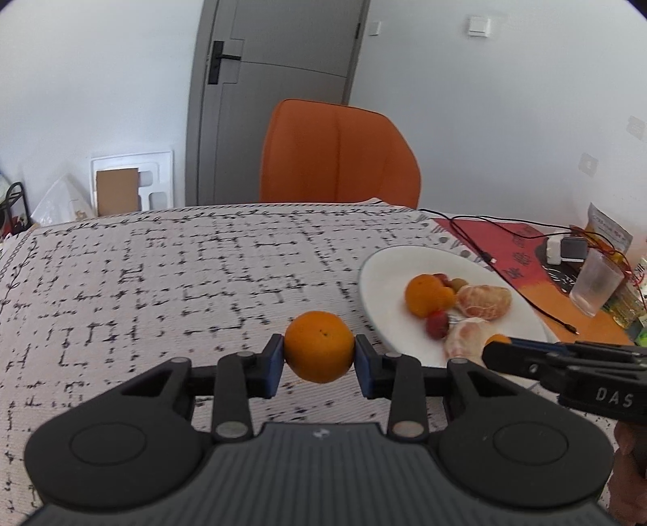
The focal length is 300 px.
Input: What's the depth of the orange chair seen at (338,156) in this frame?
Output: 29.7 in
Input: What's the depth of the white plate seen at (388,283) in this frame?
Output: 11.6 in
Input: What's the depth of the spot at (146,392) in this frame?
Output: 3.0 in
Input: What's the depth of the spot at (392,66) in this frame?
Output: 46.7 in
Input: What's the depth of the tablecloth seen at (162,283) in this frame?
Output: 10.2 in
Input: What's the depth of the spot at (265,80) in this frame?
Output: 51.8 in
